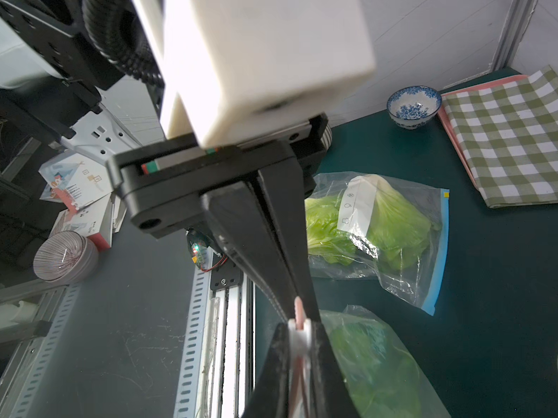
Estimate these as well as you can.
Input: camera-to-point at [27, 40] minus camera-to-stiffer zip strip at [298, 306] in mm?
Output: About 126 millimeters
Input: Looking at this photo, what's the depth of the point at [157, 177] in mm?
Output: About 90 millimeters
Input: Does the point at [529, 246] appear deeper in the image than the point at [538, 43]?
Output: No
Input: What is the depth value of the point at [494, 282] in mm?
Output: About 361 millimeters
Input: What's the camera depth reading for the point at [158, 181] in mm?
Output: About 90 millimeters
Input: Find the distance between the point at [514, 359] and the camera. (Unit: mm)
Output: About 309 millimeters
